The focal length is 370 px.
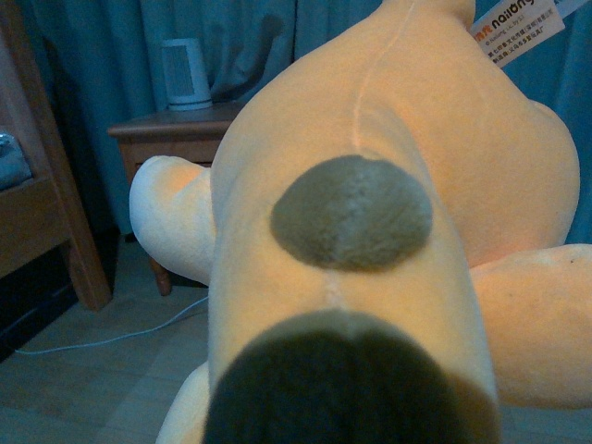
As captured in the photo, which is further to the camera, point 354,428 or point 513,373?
point 513,373

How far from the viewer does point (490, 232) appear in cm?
10.2

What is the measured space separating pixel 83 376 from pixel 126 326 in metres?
0.150

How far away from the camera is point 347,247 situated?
72 millimetres

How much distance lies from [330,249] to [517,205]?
0.214ft

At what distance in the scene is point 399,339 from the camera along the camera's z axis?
6.8cm

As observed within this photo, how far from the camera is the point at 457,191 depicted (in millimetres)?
96

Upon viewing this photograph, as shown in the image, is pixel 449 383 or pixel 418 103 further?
pixel 418 103

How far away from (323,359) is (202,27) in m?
1.144

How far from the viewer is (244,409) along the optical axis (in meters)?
0.068

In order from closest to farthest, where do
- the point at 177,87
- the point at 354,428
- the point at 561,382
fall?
1. the point at 354,428
2. the point at 561,382
3. the point at 177,87

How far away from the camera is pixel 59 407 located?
0.772 metres

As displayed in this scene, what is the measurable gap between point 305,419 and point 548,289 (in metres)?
0.066

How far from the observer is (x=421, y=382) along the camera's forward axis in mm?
67

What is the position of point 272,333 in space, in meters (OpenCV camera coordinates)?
(-0.005, 0.020, 0.070)

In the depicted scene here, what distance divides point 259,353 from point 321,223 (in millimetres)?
28

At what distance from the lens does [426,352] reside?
0.069m

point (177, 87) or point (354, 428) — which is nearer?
point (354, 428)

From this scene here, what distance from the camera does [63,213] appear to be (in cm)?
90.3

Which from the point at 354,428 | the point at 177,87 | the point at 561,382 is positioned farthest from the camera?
the point at 177,87

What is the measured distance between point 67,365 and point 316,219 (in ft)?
3.321

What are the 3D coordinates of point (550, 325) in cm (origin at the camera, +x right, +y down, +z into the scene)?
(5.9, 2.3, 8.5)

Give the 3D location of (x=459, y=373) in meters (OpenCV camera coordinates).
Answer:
(0.031, 0.028, 0.070)
